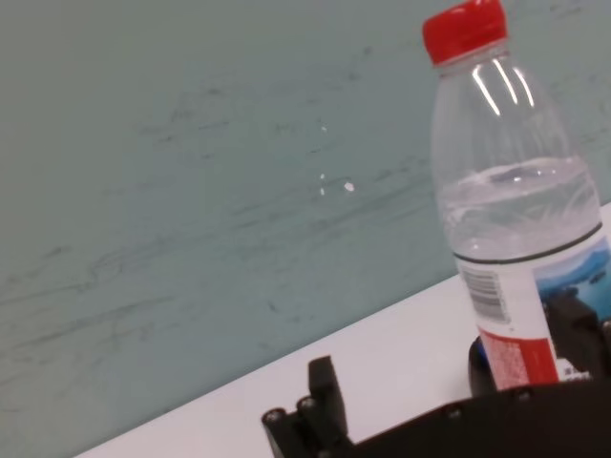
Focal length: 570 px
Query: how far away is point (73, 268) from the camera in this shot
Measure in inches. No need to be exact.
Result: 18
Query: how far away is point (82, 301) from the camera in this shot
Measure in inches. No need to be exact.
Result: 18
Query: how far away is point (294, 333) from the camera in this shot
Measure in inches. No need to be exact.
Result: 21
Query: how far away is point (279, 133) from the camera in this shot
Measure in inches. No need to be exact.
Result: 20
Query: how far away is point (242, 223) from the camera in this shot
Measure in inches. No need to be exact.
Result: 20
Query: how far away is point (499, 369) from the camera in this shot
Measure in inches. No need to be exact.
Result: 10
